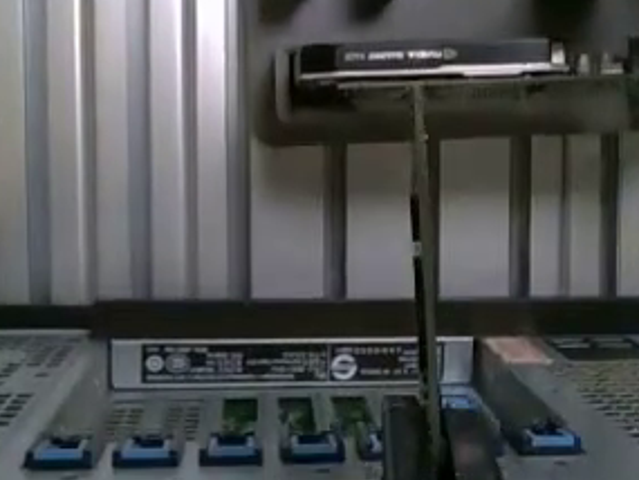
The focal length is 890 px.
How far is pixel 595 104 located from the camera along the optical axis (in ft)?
1.167

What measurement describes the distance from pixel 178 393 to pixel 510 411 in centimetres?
12.7

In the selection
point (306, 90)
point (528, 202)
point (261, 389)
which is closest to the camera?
point (306, 90)

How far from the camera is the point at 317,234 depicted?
0.368 metres

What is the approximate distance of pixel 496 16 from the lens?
35.3cm

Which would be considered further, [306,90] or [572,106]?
[572,106]

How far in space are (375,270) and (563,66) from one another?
0.126m

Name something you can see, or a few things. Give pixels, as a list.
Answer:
- ram (418, 238)

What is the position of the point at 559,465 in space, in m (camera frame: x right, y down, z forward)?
(0.059, 0.055, 0.216)

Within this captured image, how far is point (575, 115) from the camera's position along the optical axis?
36.1 cm

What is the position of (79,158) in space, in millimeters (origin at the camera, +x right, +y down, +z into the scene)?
(-95, -33, 356)

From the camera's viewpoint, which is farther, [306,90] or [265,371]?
[265,371]

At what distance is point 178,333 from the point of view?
350mm

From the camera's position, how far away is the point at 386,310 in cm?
35.6

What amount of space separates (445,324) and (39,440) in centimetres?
17.6

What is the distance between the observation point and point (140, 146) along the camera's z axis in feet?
1.172

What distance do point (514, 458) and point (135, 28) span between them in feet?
0.740

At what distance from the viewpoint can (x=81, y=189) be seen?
0.357 m
